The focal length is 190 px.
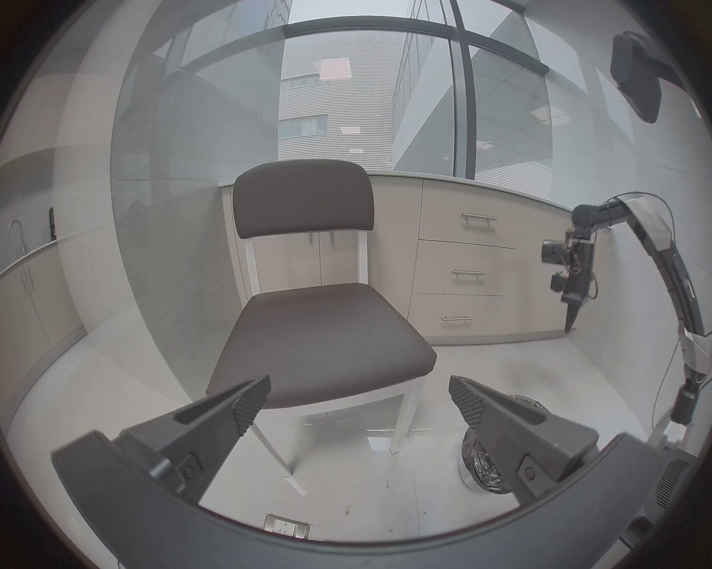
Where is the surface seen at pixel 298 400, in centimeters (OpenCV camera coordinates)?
(-7.6, 15.5, 22.7)

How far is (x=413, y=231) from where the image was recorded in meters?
0.683

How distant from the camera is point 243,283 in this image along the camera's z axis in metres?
0.806

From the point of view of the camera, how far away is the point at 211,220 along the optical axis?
2.010 feet

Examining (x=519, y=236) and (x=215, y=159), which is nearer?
(x=215, y=159)

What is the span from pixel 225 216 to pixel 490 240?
43.13 inches

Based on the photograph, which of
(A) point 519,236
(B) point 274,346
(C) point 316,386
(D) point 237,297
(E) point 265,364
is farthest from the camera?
(D) point 237,297

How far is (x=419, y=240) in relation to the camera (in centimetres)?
69.4

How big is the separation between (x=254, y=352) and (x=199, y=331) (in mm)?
504

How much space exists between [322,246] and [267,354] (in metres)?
0.516

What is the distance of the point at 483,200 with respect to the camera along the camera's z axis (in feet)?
1.985

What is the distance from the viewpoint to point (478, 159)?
0.921 m

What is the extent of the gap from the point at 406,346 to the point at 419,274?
494 millimetres

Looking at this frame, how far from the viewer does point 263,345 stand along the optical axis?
1.001ft

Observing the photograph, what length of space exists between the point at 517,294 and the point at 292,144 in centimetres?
161.7

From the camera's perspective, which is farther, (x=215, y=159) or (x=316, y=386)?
(x=215, y=159)

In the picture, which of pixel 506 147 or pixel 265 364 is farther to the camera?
pixel 506 147

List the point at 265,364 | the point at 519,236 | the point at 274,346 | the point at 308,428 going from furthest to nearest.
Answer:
the point at 519,236 > the point at 308,428 > the point at 274,346 > the point at 265,364

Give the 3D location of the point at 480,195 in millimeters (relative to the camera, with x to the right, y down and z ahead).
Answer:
(466, -336, 600)

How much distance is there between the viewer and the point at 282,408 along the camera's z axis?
0.249 meters

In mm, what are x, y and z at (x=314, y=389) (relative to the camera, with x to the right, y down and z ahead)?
(-55, 140, 234)

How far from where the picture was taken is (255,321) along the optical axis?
375 mm

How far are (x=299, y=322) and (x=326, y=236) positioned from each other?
1.399 ft
